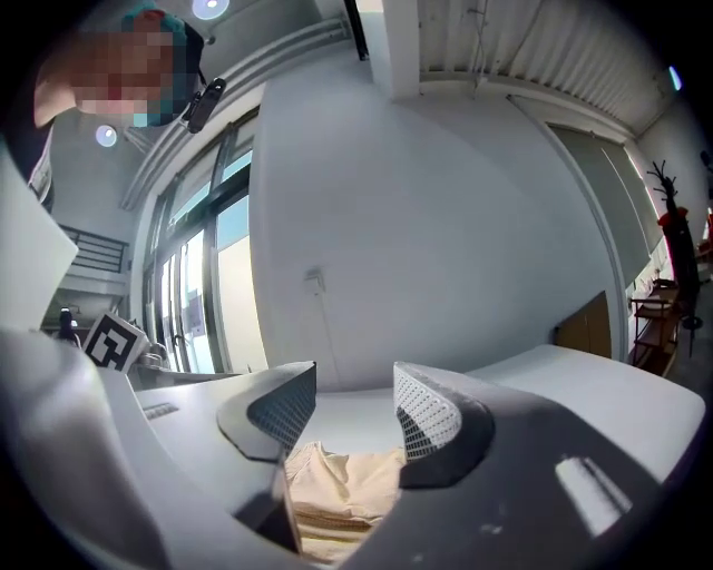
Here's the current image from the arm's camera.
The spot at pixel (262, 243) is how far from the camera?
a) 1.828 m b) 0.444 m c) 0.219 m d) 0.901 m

d)

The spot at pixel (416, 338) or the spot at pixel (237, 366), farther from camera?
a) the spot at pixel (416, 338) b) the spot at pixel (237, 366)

b)

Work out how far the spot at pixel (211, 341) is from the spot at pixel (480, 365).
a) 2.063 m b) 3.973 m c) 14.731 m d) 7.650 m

a)

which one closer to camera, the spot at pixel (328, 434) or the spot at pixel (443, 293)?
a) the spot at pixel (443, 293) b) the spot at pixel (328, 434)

b)

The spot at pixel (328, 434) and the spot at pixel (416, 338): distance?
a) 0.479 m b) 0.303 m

a)

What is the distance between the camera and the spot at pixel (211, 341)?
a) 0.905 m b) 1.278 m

b)

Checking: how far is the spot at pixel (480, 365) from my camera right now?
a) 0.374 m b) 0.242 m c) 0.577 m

c)

